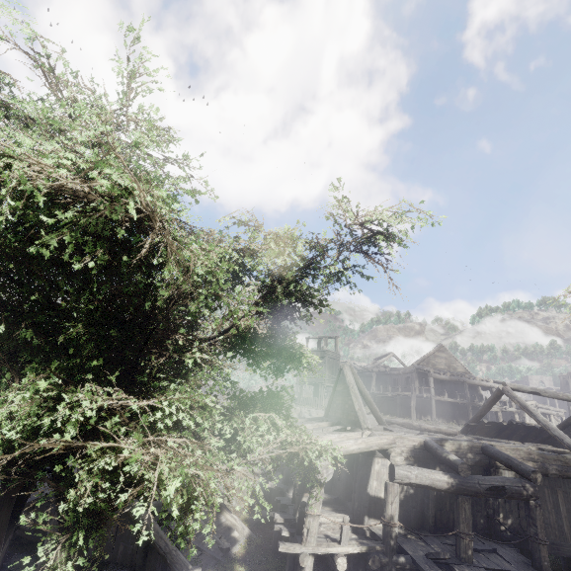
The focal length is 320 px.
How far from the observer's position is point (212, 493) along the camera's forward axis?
375 centimetres

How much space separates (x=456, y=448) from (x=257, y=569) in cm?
966

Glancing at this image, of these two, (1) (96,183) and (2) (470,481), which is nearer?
(1) (96,183)

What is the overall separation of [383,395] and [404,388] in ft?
10.4

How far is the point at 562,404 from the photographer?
6669 centimetres

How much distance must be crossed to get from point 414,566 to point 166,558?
9.26 meters

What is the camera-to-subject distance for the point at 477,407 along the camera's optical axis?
3384 cm

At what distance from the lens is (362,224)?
6420 millimetres

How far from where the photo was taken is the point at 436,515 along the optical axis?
11.4 metres

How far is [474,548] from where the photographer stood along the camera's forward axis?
9972 mm

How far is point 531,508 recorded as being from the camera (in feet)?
32.1

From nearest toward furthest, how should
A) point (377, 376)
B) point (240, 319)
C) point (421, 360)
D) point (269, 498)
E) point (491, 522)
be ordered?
point (240, 319)
point (491, 522)
point (269, 498)
point (421, 360)
point (377, 376)

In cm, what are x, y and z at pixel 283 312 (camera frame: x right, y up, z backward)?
(-6, -64, -719)

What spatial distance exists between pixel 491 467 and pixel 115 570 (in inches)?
597

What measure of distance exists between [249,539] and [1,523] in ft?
43.6

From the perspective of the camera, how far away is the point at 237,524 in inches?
634

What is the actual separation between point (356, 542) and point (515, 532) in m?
6.64

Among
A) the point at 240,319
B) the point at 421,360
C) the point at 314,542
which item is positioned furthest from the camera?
the point at 421,360

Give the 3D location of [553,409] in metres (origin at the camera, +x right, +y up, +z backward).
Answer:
(32.63, -15.20, -38.46)

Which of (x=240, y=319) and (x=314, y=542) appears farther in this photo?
(x=314, y=542)

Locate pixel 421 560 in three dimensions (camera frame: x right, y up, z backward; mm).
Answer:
(3812, -7760, -8815)

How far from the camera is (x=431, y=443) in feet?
39.3

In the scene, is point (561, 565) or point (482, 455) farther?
point (561, 565)
